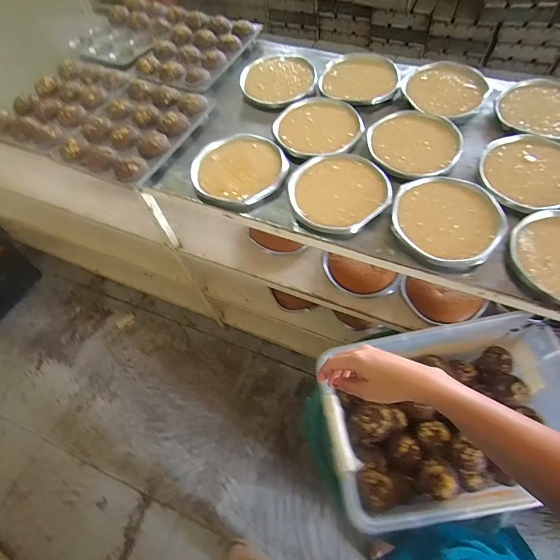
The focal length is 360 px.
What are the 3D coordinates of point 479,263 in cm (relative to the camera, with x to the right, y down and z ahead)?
(35.0, -2.8, 62.4)

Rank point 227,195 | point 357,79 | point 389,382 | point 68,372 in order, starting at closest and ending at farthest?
point 389,382
point 227,195
point 357,79
point 68,372

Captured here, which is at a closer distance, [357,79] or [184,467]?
[357,79]

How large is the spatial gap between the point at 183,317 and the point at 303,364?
0.565 m

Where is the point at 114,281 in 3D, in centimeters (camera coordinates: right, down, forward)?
(-78.9, 0.8, 173.9)

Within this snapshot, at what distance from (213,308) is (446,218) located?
38.73 inches

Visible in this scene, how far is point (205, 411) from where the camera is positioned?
1.394 metres

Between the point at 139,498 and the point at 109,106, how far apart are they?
124.4cm

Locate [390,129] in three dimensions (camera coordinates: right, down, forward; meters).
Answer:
(0.248, -0.337, 0.805)

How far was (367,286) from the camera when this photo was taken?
941 millimetres

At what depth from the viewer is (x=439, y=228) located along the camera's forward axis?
2.186 feet

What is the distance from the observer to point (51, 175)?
1185mm

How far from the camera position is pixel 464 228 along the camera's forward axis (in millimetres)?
664

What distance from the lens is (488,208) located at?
68.2 centimetres

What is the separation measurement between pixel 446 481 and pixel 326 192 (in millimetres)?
580

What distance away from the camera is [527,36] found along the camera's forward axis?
2143 millimetres

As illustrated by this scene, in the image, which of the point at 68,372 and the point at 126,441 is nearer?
the point at 126,441

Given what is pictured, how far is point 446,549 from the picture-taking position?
1.637 ft

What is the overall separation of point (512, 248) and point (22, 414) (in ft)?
5.762

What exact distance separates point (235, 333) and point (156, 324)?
1.190 ft

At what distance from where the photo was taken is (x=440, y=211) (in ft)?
2.283

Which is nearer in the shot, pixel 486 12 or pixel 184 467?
pixel 184 467

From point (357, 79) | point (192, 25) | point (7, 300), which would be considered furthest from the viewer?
point (7, 300)
